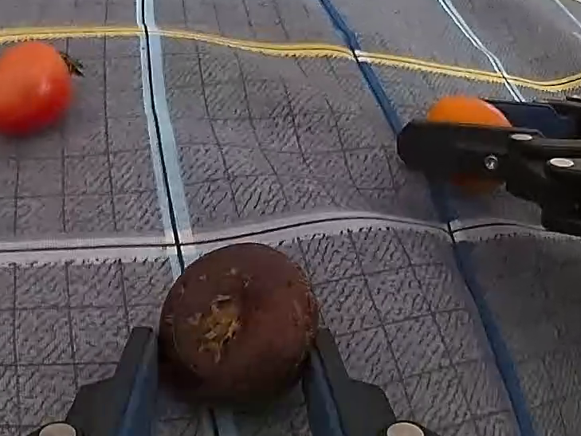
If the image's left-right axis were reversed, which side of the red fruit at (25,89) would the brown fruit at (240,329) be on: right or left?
left
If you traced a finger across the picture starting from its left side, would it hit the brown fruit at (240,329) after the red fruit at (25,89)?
yes
